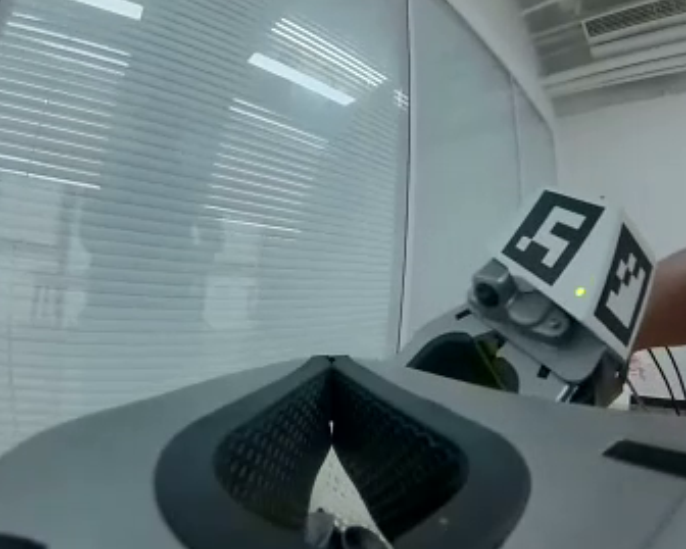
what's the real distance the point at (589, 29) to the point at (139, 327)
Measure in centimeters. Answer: 302.9 cm
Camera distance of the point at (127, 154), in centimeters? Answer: 44.1 cm
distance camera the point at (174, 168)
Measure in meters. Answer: 0.501 m
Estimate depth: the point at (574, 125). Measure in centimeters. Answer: 222.6 cm
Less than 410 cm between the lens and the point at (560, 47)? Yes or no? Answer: yes
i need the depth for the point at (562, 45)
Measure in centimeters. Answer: 198.3 cm
